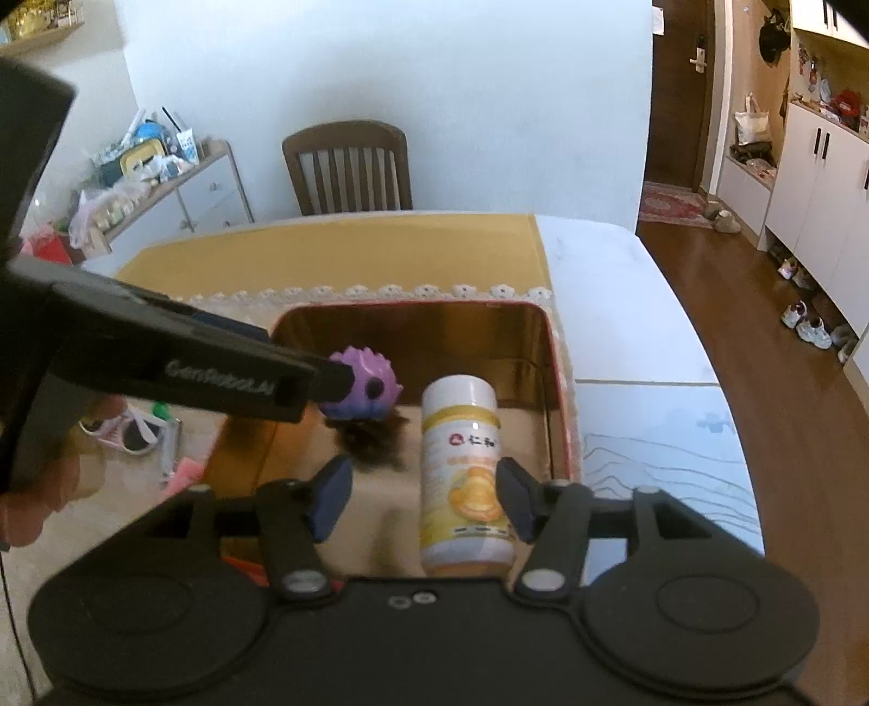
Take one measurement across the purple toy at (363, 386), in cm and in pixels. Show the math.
Actual size: about 4.2 cm
Edges: (357, 419), (370, 350)
Size in pixels = sqrt((370 - 357)^2 + (419 - 350)^2) = 70 px
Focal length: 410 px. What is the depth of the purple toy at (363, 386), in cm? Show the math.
Distance from the camera = focal length * actual size / size in pixels = 410 * 4.2 / 70 = 24.6 cm
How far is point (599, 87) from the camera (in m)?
0.821
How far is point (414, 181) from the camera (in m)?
1.117
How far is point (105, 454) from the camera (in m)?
0.275
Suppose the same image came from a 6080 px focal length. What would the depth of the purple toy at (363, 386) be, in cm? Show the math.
Distance from the camera = focal length * actual size / size in pixels = 6080 * 4.2 / 70 = 364.8 cm
